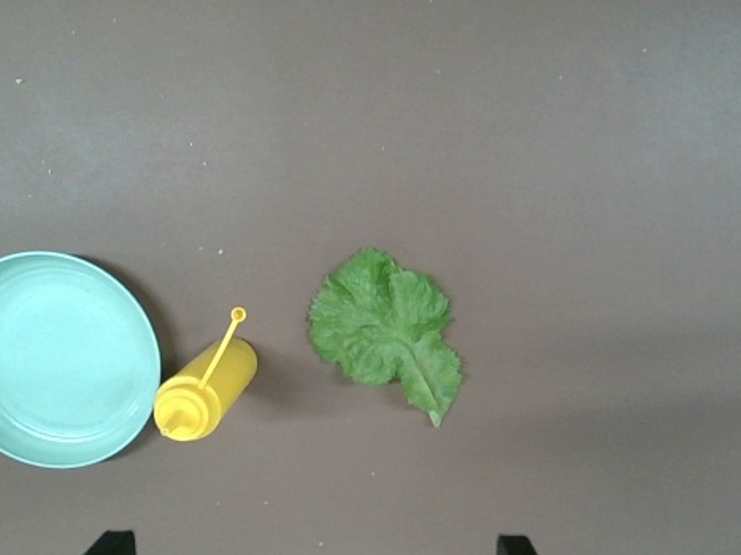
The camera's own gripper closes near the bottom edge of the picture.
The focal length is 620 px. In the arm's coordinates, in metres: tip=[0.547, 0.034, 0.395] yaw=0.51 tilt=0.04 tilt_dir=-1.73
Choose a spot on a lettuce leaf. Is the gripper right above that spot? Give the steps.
Lettuce leaf: pixel (378, 314)
Spot straight below the gripper: (357, 328)
Error right in the picture ≈ 0.018 m
Error up in the picture ≈ 0.012 m
Picture right, in the arm's axes = (cos(yaw), sin(yaw)) = (cos(0.51), sin(0.51)) = (0.873, 0.488)
Picture up, in the arm's axes = (-sin(yaw), cos(yaw)) = (-0.488, 0.873)
Move = error right × picture right + error up × picture up = 0.018 × (0.873, 0.488) + 0.012 × (-0.488, 0.873) = (0.010, 0.019) m
Target = tip + move = (0.547, 0.034) + (0.010, 0.019) = (0.557, 0.053) m
Length of the move = √(0.010² + 0.019²) = 0.021 m
Lined up (within 0.02 m)? 0.021 ≥ 0.02, so no
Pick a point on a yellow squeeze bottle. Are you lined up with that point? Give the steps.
Yellow squeeze bottle: pixel (197, 395)
Spot straight below the gripper: (357, 328)
Error right in the picture ≈ -0.105 m
Error up in the picture ≈ -0.024 m
Picture right, in the arm's axes = (cos(yaw), sin(yaw)) = (cos(0.51), sin(0.51)) = (0.873, 0.488)
Picture up, in the arm's axes = (-sin(yaw), cos(yaw)) = (-0.488, 0.873)
Move = error right × picture right + error up × picture up = -0.105 × (0.873, 0.488) + (-0.024) × (-0.488, 0.873) = (-0.080, -0.072) m
Target = tip + move = (0.547, 0.034) + (-0.080, -0.072) = (0.467, -0.038) m
Length of the move = √((-0.080)² + (-0.072)²) = 0.108 m
Lined up (within 0.02 m)? 0.108 ≥ 0.02, so no
